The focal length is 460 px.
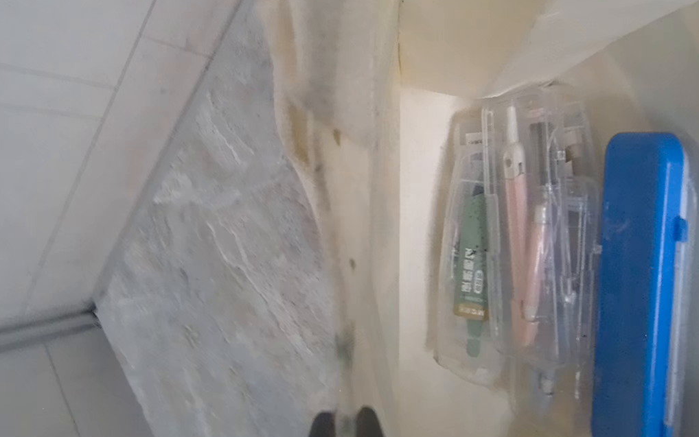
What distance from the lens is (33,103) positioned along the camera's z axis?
1.385ft

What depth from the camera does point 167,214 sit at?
1.749ft

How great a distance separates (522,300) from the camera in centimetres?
27.7

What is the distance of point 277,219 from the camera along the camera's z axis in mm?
439

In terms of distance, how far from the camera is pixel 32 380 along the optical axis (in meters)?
0.571

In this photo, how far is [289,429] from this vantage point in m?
0.447

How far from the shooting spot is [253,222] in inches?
17.96

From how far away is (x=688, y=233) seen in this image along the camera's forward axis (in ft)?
0.836

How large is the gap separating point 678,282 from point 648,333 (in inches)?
1.13

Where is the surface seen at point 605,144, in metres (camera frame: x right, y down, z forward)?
(0.154, -0.043, 0.274)

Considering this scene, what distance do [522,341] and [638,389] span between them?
0.195ft

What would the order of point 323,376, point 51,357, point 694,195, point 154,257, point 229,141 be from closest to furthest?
point 694,195, point 323,376, point 229,141, point 154,257, point 51,357

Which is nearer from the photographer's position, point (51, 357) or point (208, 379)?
point (208, 379)

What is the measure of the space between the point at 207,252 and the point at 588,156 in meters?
0.375

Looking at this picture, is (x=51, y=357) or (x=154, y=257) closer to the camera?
(x=154, y=257)

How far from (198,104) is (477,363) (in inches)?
14.59

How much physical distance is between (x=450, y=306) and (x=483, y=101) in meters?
0.120

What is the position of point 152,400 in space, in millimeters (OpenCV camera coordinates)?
(-231, 195, 569)

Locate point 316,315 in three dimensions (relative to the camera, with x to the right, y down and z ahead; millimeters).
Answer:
(-29, 77, 420)

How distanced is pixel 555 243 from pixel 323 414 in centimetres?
21.7

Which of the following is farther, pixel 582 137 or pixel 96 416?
pixel 96 416

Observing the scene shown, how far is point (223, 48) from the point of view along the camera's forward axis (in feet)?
1.519

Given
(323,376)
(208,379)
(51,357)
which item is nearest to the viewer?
(323,376)
